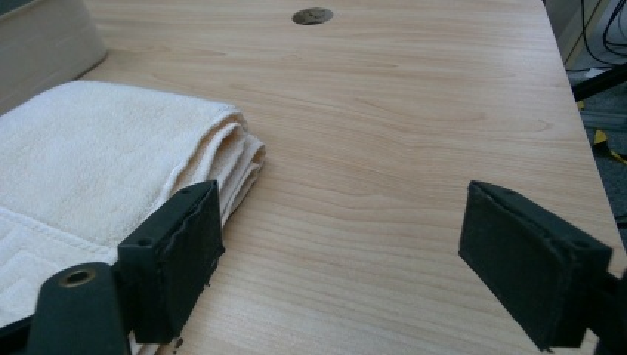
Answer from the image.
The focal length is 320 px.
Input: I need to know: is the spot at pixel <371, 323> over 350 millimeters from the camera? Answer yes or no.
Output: No
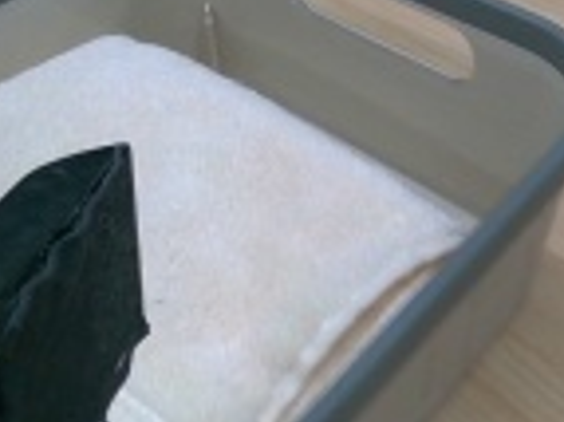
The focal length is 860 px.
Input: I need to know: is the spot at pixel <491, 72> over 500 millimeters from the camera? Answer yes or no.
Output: No
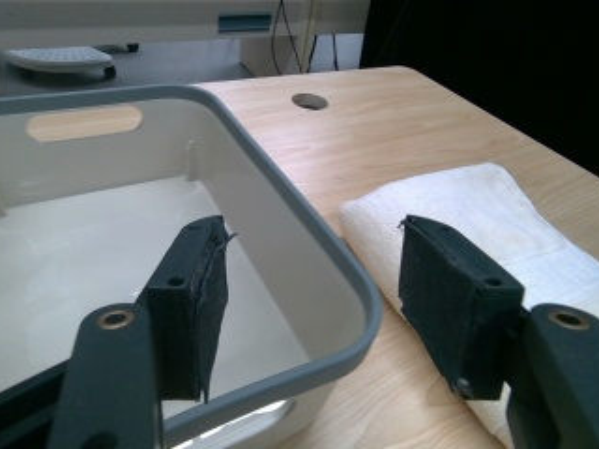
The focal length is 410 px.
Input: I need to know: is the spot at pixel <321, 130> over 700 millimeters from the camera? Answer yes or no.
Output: No
